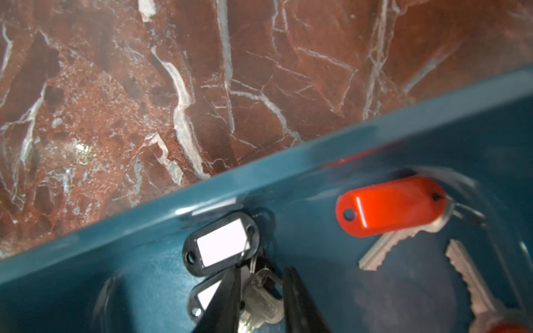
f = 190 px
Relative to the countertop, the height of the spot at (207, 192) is 66 millimetres.
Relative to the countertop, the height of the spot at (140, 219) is 66 millimetres.
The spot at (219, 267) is 17 millimetres above the countertop.
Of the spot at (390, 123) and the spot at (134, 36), the spot at (390, 123) is higher.
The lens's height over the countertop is 107 millimetres.
